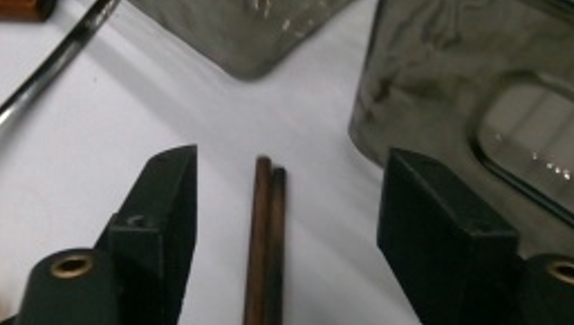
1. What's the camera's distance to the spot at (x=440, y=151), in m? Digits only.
0.128
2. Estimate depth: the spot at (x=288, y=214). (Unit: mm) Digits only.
148
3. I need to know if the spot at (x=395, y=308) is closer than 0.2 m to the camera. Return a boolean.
True
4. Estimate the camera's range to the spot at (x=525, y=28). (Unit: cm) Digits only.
8.9
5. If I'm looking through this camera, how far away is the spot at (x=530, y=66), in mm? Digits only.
94
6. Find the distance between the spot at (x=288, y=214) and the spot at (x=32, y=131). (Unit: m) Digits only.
0.094
